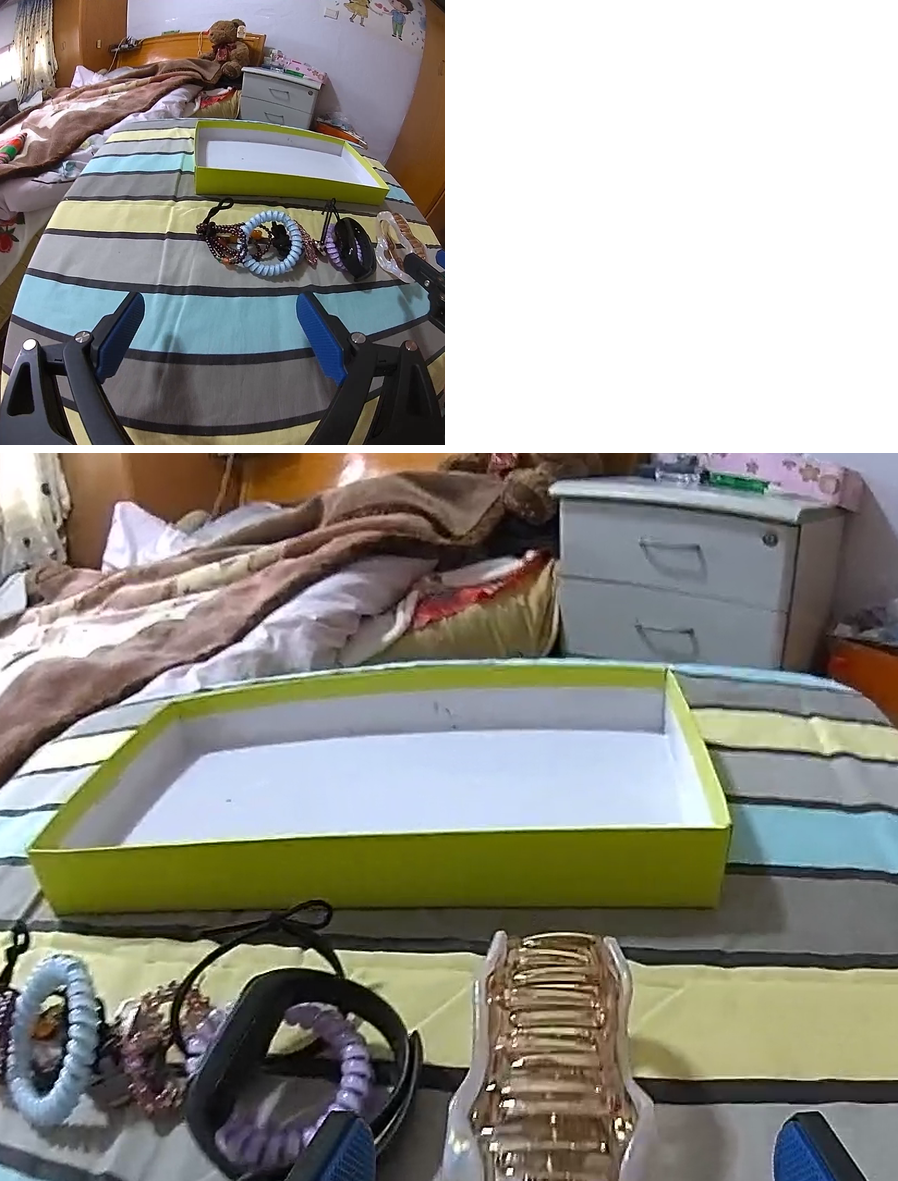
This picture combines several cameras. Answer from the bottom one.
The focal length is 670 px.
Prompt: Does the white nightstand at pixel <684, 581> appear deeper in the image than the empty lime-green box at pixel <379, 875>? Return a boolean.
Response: True

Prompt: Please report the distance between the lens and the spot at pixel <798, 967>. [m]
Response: 0.187 meters

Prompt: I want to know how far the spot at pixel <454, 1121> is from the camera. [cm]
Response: 11.1 centimeters

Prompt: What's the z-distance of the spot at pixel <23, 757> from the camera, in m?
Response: 0.585 meters

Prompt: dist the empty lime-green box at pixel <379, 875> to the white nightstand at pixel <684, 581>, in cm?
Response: 89.1 centimeters

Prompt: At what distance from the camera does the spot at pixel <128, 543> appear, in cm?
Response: 179.4 centimeters

